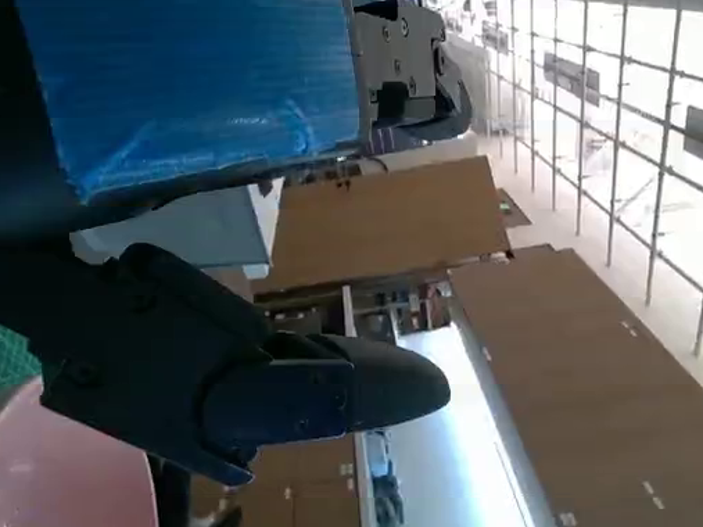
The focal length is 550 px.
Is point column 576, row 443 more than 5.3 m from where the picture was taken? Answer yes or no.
No.

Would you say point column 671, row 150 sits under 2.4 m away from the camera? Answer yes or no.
No.

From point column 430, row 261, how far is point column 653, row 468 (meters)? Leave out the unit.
1.62

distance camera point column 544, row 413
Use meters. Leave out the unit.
2.29

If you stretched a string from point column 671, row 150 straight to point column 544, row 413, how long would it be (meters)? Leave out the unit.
1.94

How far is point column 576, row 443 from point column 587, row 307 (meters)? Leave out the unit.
0.86

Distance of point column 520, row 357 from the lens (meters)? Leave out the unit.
2.56

